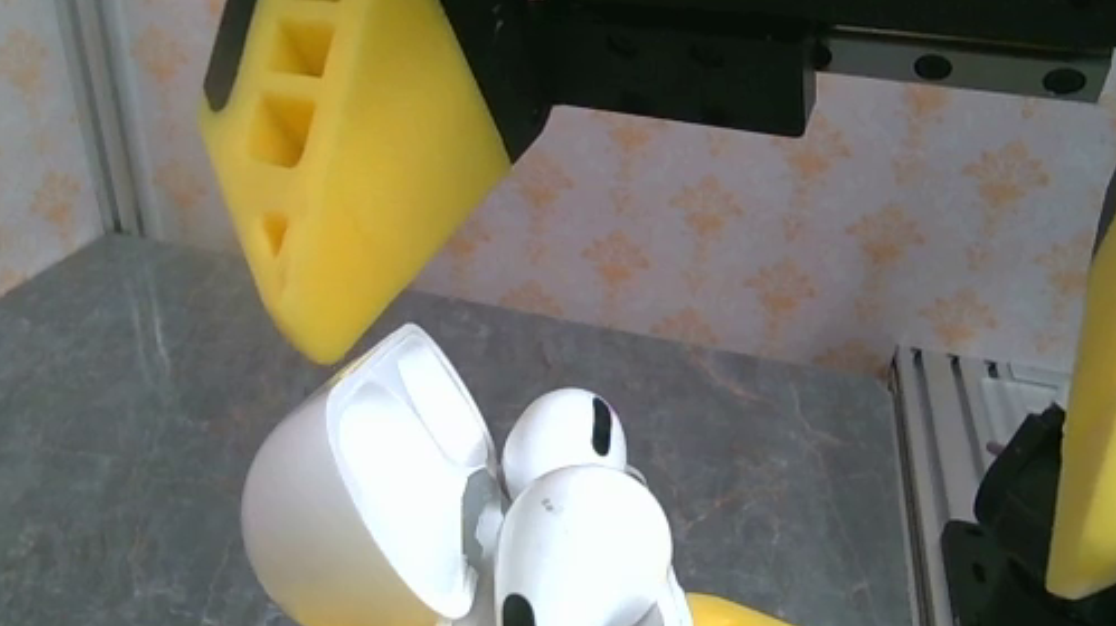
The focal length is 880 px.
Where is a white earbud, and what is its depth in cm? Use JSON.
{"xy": [584, 539], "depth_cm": 7.2}
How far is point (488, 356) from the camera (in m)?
0.681
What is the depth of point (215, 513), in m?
0.518
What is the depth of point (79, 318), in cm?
68.8
